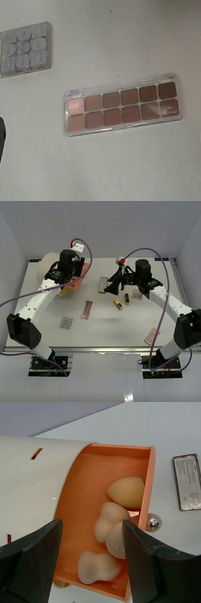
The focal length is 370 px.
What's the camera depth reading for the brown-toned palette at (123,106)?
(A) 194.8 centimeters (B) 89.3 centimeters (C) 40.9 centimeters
C
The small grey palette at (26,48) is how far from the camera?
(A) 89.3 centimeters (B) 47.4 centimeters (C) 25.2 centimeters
B
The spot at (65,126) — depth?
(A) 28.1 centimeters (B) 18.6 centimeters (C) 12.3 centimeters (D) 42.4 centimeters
D
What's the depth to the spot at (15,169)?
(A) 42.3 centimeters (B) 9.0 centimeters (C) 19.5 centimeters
A
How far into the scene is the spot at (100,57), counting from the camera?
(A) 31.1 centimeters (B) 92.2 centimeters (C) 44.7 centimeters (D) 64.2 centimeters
C
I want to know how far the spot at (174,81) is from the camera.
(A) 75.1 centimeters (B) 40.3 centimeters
B
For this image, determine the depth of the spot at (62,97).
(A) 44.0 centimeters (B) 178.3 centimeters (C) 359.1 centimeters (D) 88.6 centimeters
A
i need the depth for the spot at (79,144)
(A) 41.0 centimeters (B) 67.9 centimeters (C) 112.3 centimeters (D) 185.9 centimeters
A
